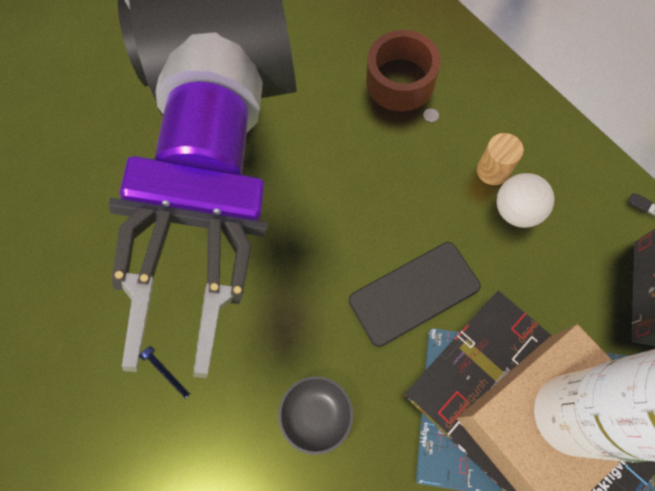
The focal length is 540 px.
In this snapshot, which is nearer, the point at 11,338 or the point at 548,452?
the point at 548,452

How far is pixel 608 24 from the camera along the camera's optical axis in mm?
1801

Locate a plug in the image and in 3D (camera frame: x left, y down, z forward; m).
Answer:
(642, 204), at (-0.403, -0.053, 0.691)

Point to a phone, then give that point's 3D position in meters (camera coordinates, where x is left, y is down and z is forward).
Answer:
(413,294), at (-0.106, 0.060, 0.660)

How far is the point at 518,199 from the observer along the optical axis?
0.641m

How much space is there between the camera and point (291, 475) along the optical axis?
23.78 inches

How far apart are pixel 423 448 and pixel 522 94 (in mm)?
496

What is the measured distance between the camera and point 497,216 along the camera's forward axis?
699 millimetres

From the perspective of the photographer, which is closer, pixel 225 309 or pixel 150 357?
pixel 150 357

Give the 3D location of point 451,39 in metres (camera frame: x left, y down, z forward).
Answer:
(-0.182, -0.302, 0.792)

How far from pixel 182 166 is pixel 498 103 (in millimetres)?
530

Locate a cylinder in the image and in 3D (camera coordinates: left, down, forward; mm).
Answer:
(499, 159), at (-211, -106, 659)

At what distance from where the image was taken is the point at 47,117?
767 mm

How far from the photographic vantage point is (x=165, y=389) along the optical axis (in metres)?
0.639

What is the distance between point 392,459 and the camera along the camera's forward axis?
607 millimetres

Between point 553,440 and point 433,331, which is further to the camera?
point 433,331

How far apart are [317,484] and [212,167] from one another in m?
0.396

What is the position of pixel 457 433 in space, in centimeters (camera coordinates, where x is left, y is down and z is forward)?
(-14.1, 20.5, 58.8)

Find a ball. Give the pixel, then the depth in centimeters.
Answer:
[525,200], 63.7 centimeters

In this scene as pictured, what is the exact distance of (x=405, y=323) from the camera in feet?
2.126

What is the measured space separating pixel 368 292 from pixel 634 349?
1.054 feet
